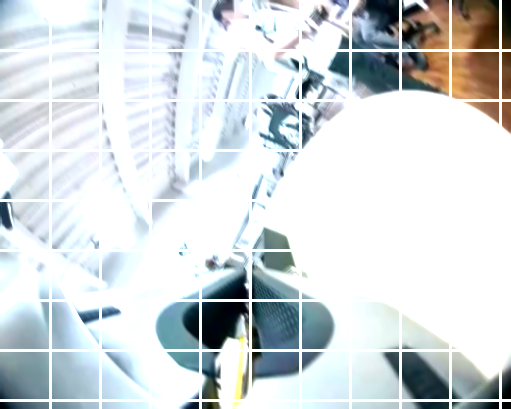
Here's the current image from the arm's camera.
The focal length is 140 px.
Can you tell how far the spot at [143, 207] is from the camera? 229 cm
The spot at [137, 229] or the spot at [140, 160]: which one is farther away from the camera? The spot at [137, 229]
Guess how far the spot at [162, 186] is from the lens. 285 cm
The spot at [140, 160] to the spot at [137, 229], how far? 161 cm
